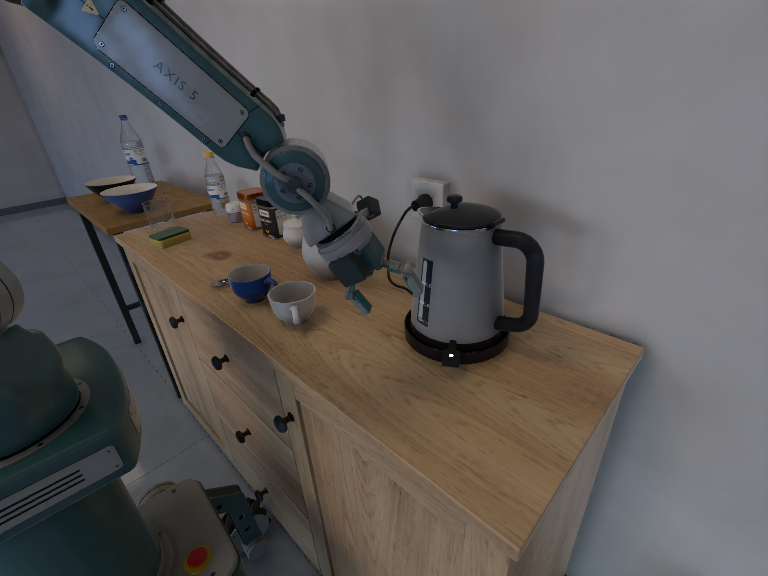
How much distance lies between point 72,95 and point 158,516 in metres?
3.20

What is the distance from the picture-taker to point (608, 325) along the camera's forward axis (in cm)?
66.9

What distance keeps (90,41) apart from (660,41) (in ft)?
2.04

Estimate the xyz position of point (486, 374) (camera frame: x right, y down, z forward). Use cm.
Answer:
(15.5, 13.1, 58.9)

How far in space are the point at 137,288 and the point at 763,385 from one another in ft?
5.67

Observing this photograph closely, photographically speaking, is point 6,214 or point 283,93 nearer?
point 283,93

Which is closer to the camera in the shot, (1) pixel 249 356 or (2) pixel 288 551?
(1) pixel 249 356

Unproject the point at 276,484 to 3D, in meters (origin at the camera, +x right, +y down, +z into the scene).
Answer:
(-0.276, 0.505, 1.000)

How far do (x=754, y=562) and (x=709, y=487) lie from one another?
0.14 meters

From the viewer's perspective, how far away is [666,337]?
611 mm

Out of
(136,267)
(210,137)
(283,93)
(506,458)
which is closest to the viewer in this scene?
(210,137)

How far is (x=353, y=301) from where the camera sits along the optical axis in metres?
0.52

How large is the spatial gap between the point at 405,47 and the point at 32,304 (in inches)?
119.94

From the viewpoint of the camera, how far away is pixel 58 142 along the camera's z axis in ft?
12.69

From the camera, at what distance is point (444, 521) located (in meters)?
0.47

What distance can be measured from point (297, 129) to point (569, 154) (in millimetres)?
742

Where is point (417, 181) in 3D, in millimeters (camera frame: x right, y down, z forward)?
(70, -223, 813)

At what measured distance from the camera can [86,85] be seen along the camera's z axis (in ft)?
7.87

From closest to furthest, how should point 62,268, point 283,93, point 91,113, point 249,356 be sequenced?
point 249,356, point 283,93, point 91,113, point 62,268

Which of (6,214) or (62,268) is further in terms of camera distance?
(6,214)

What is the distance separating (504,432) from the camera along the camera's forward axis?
0.49 meters

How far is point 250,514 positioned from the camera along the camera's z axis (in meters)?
1.04

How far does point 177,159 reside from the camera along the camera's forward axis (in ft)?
5.87
